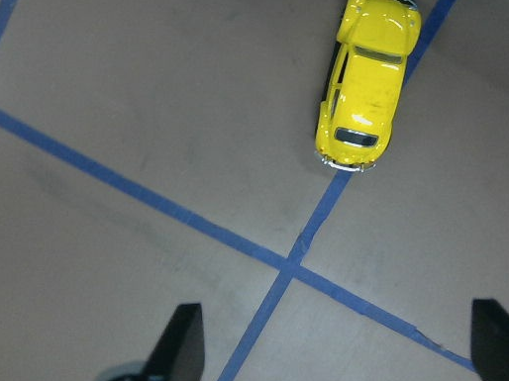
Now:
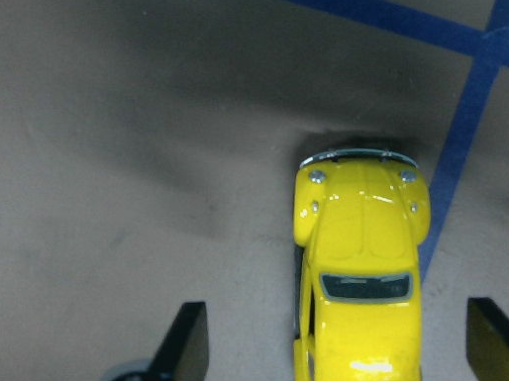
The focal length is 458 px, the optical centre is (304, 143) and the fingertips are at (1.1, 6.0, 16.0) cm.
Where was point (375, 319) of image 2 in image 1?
[380, 69]
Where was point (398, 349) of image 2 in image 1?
[388, 88]
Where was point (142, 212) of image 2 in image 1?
[249, 3]
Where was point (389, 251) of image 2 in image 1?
[393, 44]
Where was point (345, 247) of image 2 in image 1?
[369, 35]
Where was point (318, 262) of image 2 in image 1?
[353, 39]
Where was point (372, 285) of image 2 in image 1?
[381, 55]
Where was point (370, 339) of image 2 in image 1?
[375, 78]
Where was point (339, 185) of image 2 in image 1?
[372, 6]
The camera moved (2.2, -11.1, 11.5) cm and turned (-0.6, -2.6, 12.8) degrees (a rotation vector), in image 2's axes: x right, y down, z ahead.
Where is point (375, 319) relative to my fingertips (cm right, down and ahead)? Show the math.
In image 1: (380, 69)
Lens distortion: small
Without the rotation = (380, 69) rotated by (0.6, 2.6, -12.8) degrees = (382, 46)
Shift in y = 46 - 319 = -273 px
Pixels from centre = 46 - 143 = -97 px
Depth = (focal length * move down - pixels from centre * move ahead) / shift = (458 * (-11.1) - (-97) * 11.5) / (-273) = (-5083.8 - (-1115.5)) / (-273) = -3968.3 / (-273) = 14.5 cm
Right of the camera = (x - centre x) * depth / focal length = (375 - 304) * 14.5 / 458 = 2.2 cm
Down from the camera = (y - centre y) * depth / focal length = (319 - 143) * 14.5 / 458 = 5.6 cm
Offset = (right, down, depth) - fingertips = (2.2, 5.6, 14.5) - (1.1, 6.0, 16.0) = (1.1, -0.4, -1.5) cm
Between the fingers? yes
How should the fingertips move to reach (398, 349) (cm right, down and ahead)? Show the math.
In image 1: (388, 88)
Lens distortion: small
Without the rotation = (388, 88) rotated by (0.6, 2.6, -12.8) degrees = (395, 63)
Shift in y = 63 - 349 = -286 px
Pixels from centre = 63 - 143 = -80 px
Depth = (focal length * move down - pixels from centre * move ahead) / shift = (458 * (-11.1) - (-80) * 11.5) / (-286) = (-5083.8 - (-920)) / (-286) = -4163.8 / (-286) = 14.6 cm
Right of the camera = (x - centre x) * depth / focal length = (398 - 304) * 14.6 / 458 = 3.0 cm
Down from the camera = (y - centre y) * depth / focal length = (349 - 143) * 14.6 / 458 = 6.6 cm
Offset = (right, down, depth) - fingertips = (3.0, 6.6, 14.6) - (1.1, 6.0, 16.0) = (1.9, 0.6, -1.4) cm
Between the fingers? yes
